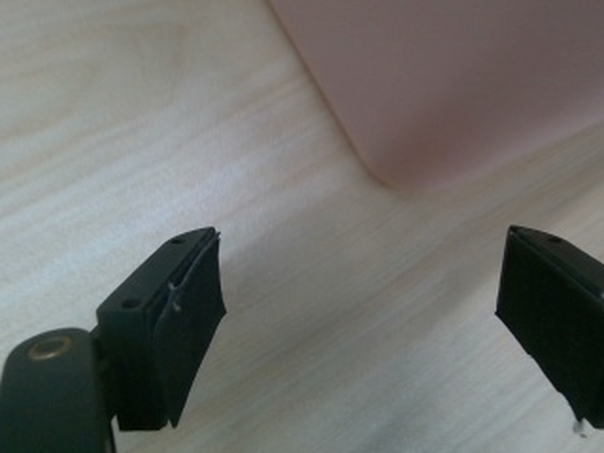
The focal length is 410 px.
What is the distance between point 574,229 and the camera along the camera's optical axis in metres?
0.157

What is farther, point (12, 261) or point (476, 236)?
point (476, 236)

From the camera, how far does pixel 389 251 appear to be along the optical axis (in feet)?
0.458

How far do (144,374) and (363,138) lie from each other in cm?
9.4

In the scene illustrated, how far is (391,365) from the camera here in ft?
0.441

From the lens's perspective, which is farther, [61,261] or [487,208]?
[487,208]

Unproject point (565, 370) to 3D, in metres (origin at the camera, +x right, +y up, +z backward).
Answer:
(0.051, -0.028, -0.076)

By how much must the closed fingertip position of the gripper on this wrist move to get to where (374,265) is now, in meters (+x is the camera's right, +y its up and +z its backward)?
(0.010, -0.006, -0.025)

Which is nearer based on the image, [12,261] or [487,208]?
[12,261]

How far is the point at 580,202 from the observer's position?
15.9 cm

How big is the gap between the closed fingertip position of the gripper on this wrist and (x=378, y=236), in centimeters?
2.9

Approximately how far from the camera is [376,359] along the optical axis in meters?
0.134

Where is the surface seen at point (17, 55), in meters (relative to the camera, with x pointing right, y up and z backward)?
(-0.084, 0.051, -0.125)

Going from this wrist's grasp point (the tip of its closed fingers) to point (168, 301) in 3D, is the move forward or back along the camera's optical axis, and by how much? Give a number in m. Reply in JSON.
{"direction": "back", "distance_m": 0.040}

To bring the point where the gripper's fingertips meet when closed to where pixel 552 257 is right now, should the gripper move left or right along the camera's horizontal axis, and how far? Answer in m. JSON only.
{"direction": "right", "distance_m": 0.036}

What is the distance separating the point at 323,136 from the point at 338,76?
0.022m

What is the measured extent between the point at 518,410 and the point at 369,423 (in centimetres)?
5.6

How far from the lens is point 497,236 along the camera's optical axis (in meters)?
0.149

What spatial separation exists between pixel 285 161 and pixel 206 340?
6.7cm

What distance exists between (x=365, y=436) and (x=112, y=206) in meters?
0.106

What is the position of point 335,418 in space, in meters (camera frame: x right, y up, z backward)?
(0.011, -0.061, -0.129)

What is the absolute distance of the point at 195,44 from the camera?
0.445ft

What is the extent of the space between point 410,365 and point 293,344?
0.134ft

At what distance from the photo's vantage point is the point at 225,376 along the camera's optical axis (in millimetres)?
124

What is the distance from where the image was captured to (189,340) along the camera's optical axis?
0.081 m
